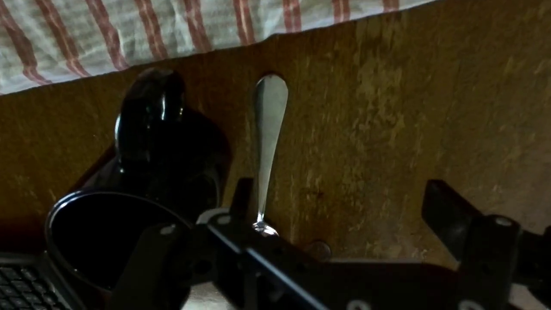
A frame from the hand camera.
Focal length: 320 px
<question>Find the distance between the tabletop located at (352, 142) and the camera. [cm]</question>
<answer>23.9 centimeters from the camera.</answer>
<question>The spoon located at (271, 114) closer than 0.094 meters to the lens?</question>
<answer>no</answer>
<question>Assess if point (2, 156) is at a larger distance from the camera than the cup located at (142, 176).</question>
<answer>yes</answer>
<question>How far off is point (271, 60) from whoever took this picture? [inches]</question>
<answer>Point (271, 60) sits about 8.1 inches away.</answer>
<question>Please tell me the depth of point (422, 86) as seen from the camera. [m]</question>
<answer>Its depth is about 0.215 meters.</answer>
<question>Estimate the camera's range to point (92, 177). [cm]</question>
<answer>Around 15.8 centimeters.</answer>
